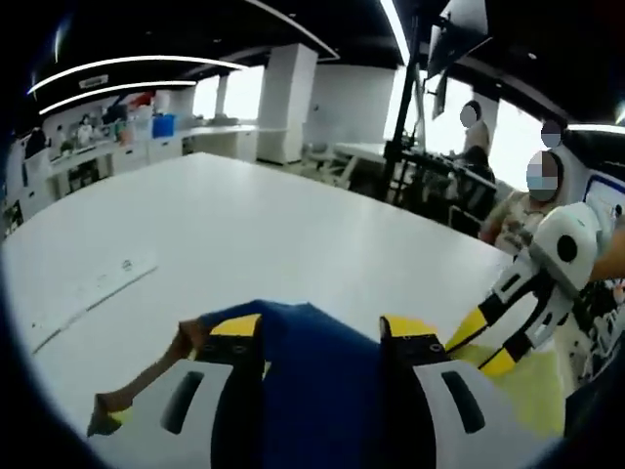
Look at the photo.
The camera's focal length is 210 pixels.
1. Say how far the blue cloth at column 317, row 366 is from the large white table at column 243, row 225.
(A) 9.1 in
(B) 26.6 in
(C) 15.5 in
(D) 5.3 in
A
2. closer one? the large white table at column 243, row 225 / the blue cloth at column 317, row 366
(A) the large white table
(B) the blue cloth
B
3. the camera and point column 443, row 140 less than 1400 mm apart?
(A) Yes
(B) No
B
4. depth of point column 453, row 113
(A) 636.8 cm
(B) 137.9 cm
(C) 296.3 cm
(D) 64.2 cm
C
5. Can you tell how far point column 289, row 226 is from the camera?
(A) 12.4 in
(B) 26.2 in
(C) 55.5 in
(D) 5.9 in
A
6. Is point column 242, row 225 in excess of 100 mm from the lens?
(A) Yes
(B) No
A
